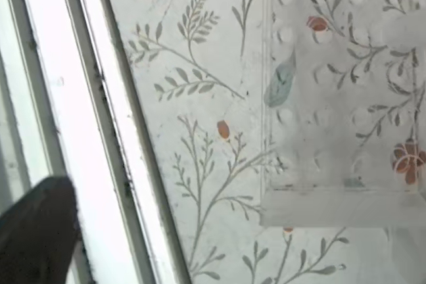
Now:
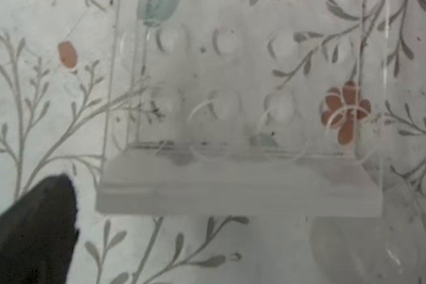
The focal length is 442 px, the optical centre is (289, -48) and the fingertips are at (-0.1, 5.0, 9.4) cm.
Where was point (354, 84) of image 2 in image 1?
[412, 140]
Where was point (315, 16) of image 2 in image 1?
[381, 94]
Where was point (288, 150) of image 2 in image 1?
[371, 188]
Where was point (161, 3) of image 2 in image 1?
[278, 92]
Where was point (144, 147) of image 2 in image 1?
[276, 189]
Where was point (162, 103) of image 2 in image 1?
[284, 159]
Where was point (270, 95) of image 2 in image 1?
[355, 151]
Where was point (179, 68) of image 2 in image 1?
[293, 135]
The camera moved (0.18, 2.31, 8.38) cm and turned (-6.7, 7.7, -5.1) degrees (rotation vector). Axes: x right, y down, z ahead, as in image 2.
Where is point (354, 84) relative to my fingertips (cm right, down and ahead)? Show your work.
Same point in image 1: (412, 140)
Lens distortion: small, but non-square pixels can throw off triangulation
Depth ≈ 15.6 cm
Right of the camera ≈ 2.3 cm
Down from the camera ≈ 4.4 cm
From the fingertips = (right, down, depth) - fingertips = (2.3, 4.4, 15.6) - (-0.1, 5.0, 9.4) = (2.4, -0.6, 6.2) cm
Between the fingers? no
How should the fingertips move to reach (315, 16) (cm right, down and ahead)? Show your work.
Same point in image 1: (381, 94)
Lens distortion: small, but non-square pixels can throw off triangulation
Depth ≈ 15.6 cm
Right of the camera ≈ 0.9 cm
Down from the camera ≈ 2.1 cm
From the fingertips = (right, down, depth) - fingertips = (0.9, 2.1, 15.6) - (-0.1, 5.0, 9.4) = (1.0, -2.9, 6.2) cm
Between the fingers? no
